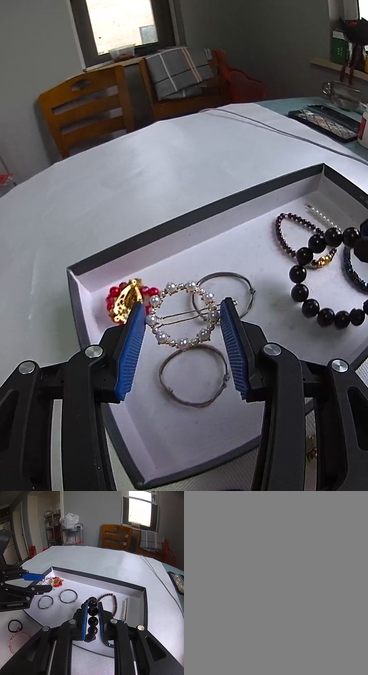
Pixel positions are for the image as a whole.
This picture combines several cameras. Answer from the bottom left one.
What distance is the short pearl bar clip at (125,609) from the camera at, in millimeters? It's roughly 186 mm from the lens.
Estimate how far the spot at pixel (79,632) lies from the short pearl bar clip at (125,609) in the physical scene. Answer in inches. Roughly 6.0 in in a straight line.
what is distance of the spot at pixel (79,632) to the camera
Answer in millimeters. I'd estimate 64 mm.
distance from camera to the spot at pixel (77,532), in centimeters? Looks like 107.0 cm.
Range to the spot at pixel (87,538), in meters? Depth: 1.208 m.
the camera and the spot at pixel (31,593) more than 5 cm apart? Yes
